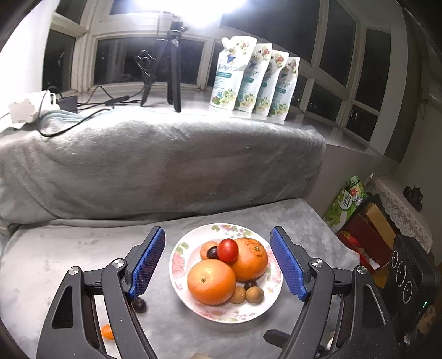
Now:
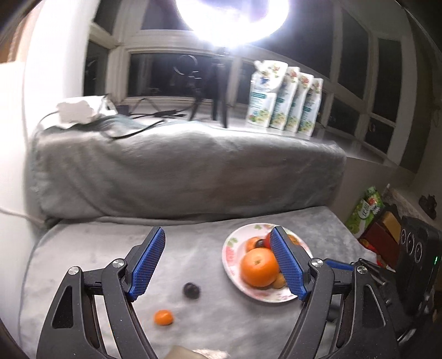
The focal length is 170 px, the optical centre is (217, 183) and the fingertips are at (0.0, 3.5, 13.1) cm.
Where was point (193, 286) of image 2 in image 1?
[138, 299]
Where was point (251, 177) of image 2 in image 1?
[205, 169]
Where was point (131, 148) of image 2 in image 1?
[65, 146]
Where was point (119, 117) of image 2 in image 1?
[58, 112]
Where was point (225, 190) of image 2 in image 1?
[173, 185]
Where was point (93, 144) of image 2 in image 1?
[34, 144]
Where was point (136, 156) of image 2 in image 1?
[71, 154]
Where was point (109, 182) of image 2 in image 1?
[52, 184]
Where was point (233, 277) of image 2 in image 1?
[180, 291]
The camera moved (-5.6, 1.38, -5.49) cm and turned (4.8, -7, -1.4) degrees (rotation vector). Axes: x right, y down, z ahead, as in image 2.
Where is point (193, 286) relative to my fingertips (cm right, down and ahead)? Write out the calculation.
Same point in image 1: (138, 299)
Lens distortion: too large to triangulate
Depth ≈ 22.5 cm
Right of the camera ≈ -3.7 cm
Down from the camera ≈ 15.9 cm
From the fingertips = (right, down, depth) − fingertips = (-3.7, 15.9, 22.5) − (0.0, 3.5, 13.1) = (-3.7, 12.4, 9.4) cm
Between the fingers? no
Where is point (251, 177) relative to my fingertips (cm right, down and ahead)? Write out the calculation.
Same point in image 1: (205, 169)
Lens distortion: small
Without the rotation = (205, 169) rotated by (-4.8, 7, 1.4) degrees = (226, 183)
Parallax in x = 226 − 251 = -25 px
Pixels from centre = 226 − 217 = 9 px
Depth = (focal length × move right − pixels from centre × move ahead) ÷ parallax = (170 × (-5.6) − 9 × (-5.49)) ÷ (-25) = (-952 − (-49.41)) ÷ (-25) = -902.59 ÷ (-25) = 36.1 cm
Right of the camera = (x − centre x) × depth ÷ focal length = (251 − 217) × 36.1 ÷ 170 = 7.2 cm
Down from the camera = (y − centre y) × depth ÷ focal length = (177 − 183) × 36.1 ÷ 170 = -1.3 cm
From the fingertips = (right, down, depth) − fingertips = (7.2, -1.3, 36.1) − (0.0, 3.5, 13.1) = (7.2, -4.8, 23.0) cm
Between the fingers? no
